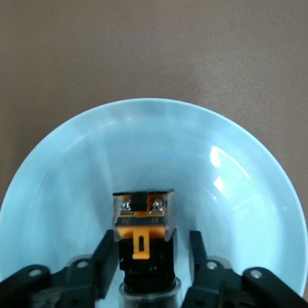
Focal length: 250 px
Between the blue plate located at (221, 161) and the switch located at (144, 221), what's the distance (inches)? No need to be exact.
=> 2
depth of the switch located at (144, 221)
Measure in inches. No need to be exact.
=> 5
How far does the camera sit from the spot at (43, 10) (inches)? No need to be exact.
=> 6
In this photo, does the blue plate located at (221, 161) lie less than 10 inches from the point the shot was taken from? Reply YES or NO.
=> YES
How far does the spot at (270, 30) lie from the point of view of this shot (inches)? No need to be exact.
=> 6
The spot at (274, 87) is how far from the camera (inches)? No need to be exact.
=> 6
